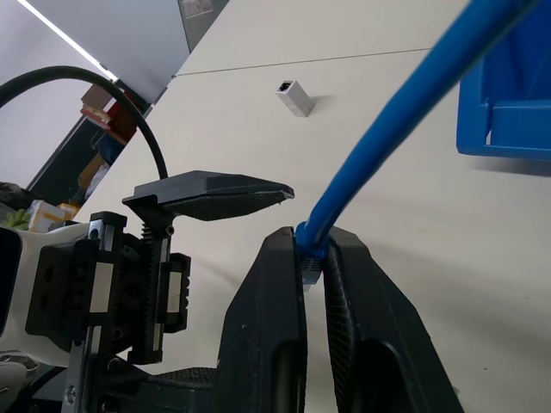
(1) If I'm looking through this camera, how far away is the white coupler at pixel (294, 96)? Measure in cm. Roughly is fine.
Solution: Roughly 31 centimetres
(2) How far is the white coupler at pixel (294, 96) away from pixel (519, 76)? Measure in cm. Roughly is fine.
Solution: Roughly 18 centimetres
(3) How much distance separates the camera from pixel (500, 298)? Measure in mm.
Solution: Roughly 170 millimetres
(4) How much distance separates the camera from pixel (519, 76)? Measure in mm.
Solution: Roughly 185 millimetres
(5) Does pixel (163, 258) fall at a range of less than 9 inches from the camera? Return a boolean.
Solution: True
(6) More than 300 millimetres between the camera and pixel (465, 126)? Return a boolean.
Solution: False
